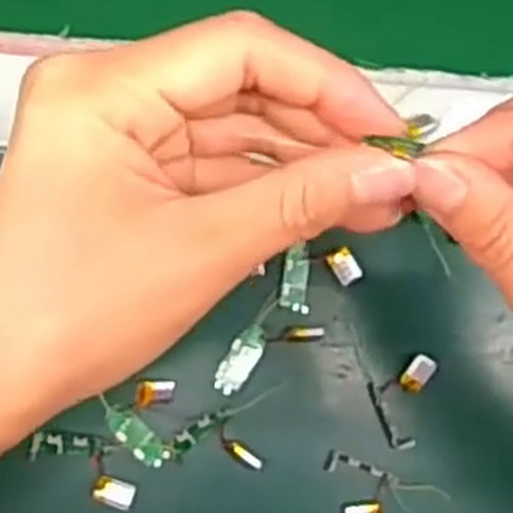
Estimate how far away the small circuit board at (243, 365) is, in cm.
40.0
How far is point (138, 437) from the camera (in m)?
0.39
